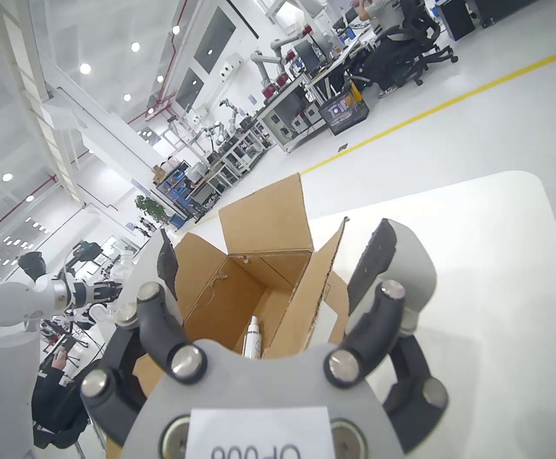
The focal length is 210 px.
Measured from the camera, the closer of the surface at <172, 20> and the surface at <466, 74> is the surface at <466, 74>.
In terms of distance to the camera, between the surface at <454, 21> and the surface at <159, 161> the larger belongs to the surface at <159, 161>.
The camera's distance to the surface at <65, 23> comes out to 11.5 ft.
The surface at <291, 157> sits 11.8 ft from the camera.
From where the picture was taken, the surface at <40, 154> is about 16.4 ft away.
